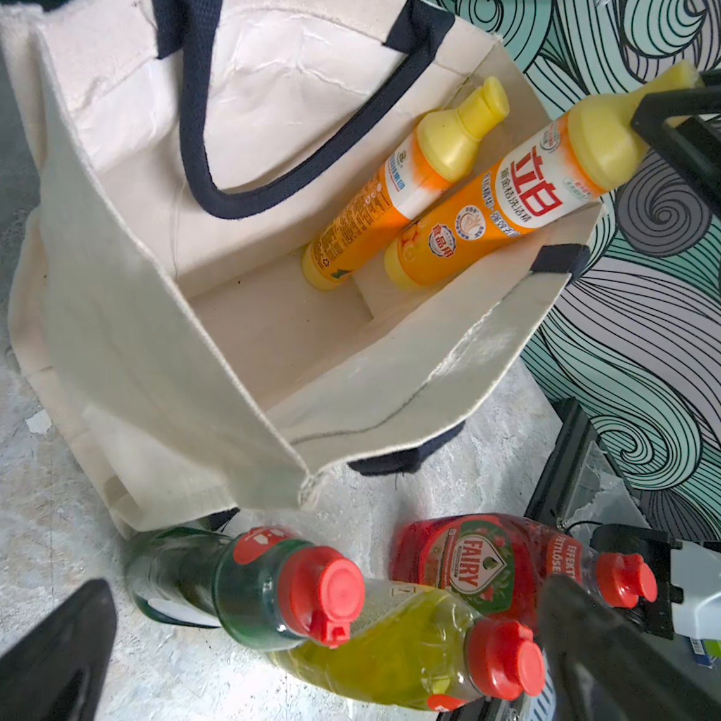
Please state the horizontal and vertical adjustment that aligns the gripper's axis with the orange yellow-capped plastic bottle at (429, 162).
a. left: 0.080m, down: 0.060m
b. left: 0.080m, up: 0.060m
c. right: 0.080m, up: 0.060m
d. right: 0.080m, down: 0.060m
c
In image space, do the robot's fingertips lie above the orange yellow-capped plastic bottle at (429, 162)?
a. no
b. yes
a
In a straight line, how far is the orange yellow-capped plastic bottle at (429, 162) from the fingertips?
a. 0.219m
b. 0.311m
b
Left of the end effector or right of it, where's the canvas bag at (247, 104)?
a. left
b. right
a
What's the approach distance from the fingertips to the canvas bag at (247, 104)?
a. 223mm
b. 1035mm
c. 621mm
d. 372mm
a
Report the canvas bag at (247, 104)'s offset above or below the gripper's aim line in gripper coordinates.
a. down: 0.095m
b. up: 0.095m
b
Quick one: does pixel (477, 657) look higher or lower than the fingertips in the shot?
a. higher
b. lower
b
